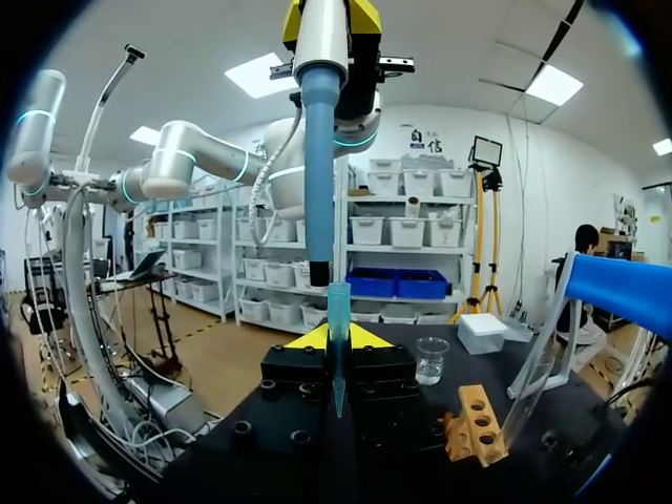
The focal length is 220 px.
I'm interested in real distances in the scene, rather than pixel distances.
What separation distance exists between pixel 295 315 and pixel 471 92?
10.046 feet

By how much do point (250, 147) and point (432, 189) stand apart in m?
2.444

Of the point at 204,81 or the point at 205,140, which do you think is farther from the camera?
the point at 204,81

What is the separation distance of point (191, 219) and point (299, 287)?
229.4 cm

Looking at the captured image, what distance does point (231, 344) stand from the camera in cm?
177.8

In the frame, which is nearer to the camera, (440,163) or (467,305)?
(467,305)

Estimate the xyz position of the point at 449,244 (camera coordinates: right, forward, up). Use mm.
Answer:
(902, 1676, 9)

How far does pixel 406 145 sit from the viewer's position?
7.265ft

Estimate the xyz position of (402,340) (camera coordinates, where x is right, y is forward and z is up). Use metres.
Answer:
(0.171, 0.554, -0.263)

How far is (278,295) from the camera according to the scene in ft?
7.782

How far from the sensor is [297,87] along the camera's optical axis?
1952 mm

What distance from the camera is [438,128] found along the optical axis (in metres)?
2.111

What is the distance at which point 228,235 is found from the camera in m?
2.494

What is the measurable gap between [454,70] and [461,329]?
221.7 cm

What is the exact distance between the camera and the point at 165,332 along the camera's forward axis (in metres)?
1.672

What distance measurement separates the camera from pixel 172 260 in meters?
2.612

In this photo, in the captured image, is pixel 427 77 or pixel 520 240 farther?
pixel 520 240
